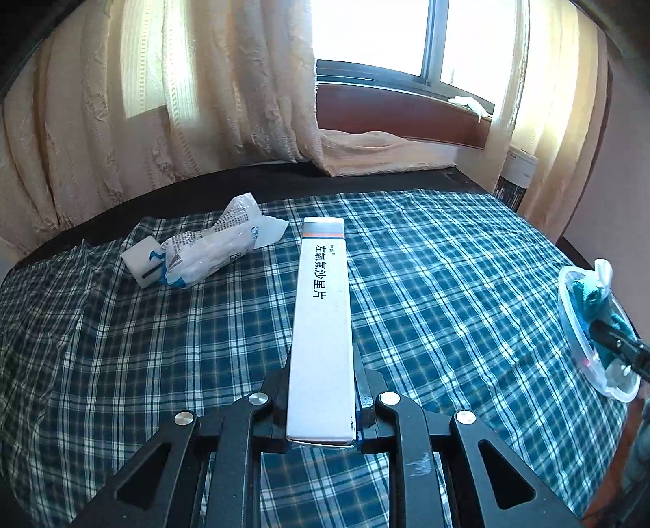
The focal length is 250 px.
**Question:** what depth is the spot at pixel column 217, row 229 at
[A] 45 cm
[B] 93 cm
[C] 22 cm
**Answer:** [C] 22 cm

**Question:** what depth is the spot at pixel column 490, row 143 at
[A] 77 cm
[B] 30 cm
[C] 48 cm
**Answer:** [C] 48 cm

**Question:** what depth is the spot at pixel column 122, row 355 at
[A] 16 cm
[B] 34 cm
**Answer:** [A] 16 cm

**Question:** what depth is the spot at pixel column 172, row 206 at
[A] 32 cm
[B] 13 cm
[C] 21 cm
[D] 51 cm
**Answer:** [A] 32 cm

